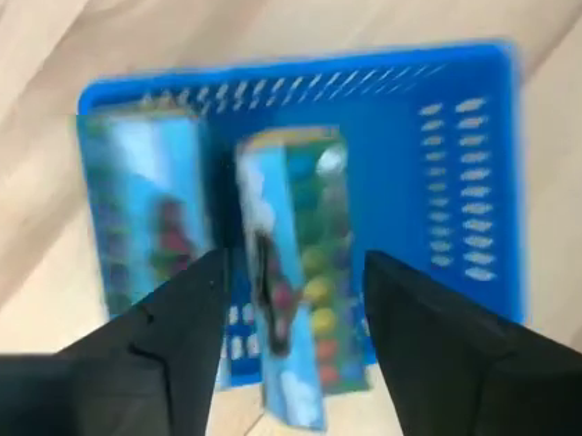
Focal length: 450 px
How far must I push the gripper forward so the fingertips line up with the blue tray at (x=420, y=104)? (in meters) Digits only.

0.115

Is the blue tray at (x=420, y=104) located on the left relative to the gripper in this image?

nope

